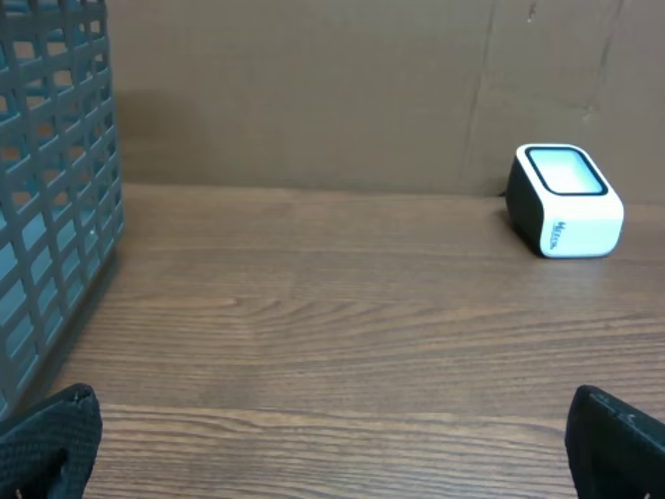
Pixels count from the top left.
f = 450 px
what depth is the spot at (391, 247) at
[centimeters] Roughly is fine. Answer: Depth: 49 cm.
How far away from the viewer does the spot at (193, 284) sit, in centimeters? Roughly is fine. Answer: 41 cm or so.
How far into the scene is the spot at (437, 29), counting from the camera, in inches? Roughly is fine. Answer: 20 in or so.
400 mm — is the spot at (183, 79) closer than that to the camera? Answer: Nope.
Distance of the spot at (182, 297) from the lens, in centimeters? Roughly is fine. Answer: Estimated at 40 cm.
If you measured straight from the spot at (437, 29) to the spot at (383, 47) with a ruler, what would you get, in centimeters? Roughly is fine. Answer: That's roughly 6 cm.
